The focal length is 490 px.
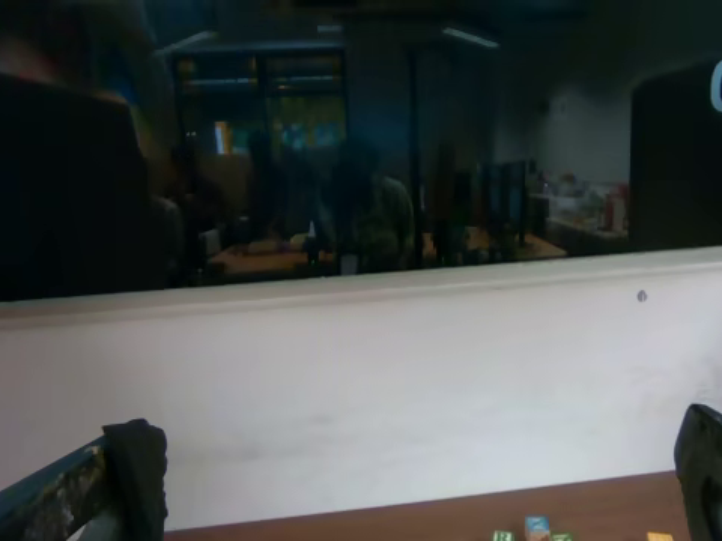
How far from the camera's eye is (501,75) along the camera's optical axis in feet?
2.40

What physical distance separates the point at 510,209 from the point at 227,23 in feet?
1.64

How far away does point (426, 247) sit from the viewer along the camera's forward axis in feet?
2.56

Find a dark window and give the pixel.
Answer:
[373, 136]

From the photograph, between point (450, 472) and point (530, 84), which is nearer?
point (530, 84)

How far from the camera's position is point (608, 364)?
76.9cm

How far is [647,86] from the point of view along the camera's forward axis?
2.427 ft

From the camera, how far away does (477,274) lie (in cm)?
76.0

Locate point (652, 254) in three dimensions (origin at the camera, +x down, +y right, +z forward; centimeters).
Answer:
(-2.7, 49.0, 77.8)

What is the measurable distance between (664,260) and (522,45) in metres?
0.41

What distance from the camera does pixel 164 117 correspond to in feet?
2.39

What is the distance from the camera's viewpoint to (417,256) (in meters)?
0.78

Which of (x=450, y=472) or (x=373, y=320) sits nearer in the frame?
(x=373, y=320)

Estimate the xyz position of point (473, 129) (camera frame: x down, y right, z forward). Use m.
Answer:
(-0.218, 0.175, 0.746)

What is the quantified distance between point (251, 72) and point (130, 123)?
0.619ft

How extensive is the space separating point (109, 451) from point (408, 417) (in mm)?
734

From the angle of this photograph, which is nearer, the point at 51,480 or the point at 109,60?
the point at 51,480

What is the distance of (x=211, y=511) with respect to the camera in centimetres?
80.8
